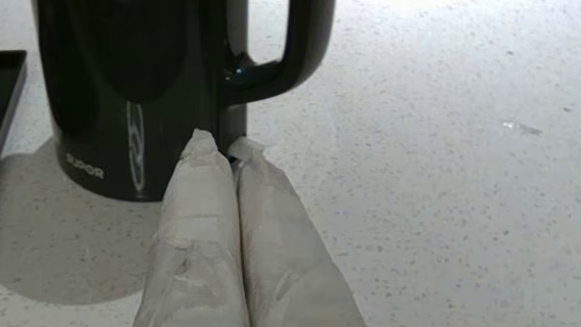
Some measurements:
The image puts the kettle located at (134,6) at a depth of 34.2 cm.
Of the two, pixel (513,109) and pixel (417,214), the farther is pixel (513,109).
Pixel (225,46) sits 37.8 cm from the camera.
Checking pixel (104,119) against pixel (570,218), the one with less depth is pixel (104,119).
Pixel (74,126) is at a depth of 39.4 cm.
A straight line from pixel (74,126) to the kettle located at (134,6) would be 9.4 cm long.
